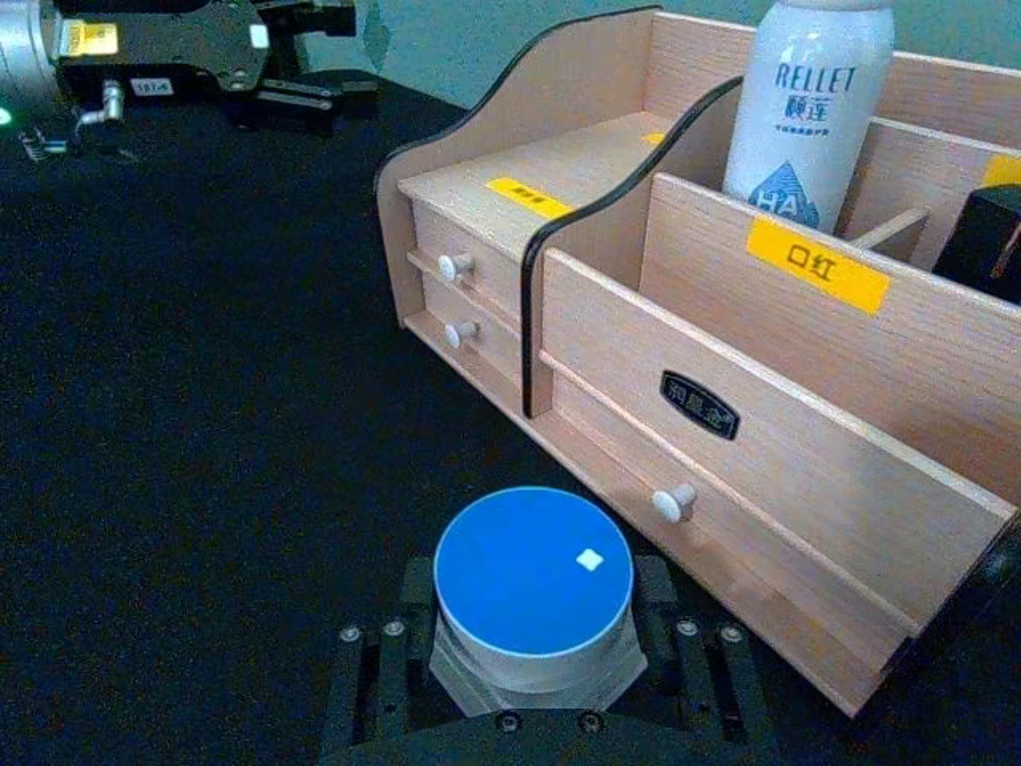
Input: Does the blue lid fit in 20 millimetres of space side to side? True or false?
Output: false
Input: So how far away from us is the blue lid in this picture (millimetres)? A rough figure will do. Answer in a sentence.
Output: The blue lid is at a depth of 148 millimetres.
